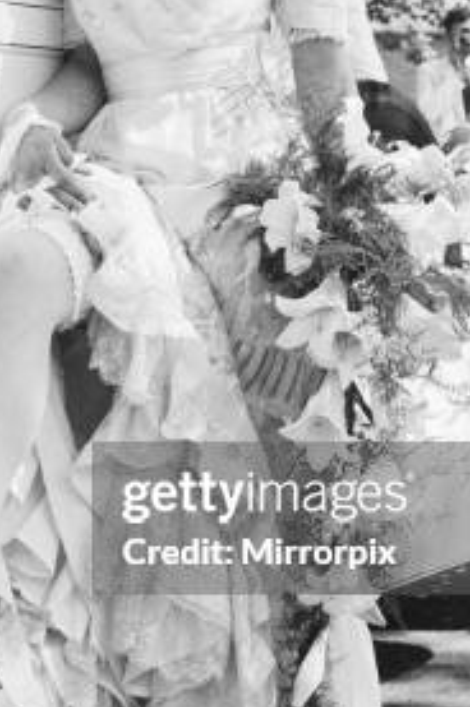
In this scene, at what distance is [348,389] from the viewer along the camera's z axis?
3236mm

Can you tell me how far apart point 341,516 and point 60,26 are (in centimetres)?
104

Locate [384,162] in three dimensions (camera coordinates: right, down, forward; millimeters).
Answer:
(248, -318, 3149)

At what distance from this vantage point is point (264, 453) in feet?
10.6

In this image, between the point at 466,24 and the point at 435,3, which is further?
the point at 435,3

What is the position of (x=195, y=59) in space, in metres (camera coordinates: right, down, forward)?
(-0.07, -0.52, 3.36)

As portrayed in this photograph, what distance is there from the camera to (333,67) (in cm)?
337

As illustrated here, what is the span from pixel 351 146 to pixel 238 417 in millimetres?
489

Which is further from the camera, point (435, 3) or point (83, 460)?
point (435, 3)

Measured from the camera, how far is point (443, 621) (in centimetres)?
509

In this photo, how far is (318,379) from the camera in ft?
10.4

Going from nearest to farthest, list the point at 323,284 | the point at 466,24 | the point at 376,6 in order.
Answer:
the point at 323,284, the point at 466,24, the point at 376,6

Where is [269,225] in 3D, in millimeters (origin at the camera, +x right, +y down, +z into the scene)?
(56, -207, 3076)

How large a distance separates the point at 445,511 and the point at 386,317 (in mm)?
841

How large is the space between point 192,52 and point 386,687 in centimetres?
176

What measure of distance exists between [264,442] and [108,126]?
64 centimetres

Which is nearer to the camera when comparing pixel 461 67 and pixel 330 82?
pixel 330 82

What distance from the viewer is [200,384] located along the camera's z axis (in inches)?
123

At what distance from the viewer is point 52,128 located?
3.21m

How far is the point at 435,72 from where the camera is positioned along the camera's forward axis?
50.1 ft

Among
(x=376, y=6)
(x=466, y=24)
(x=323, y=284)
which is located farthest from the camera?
(x=376, y=6)

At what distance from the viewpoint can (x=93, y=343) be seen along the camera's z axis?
3085 mm

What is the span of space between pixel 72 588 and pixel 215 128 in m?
0.85
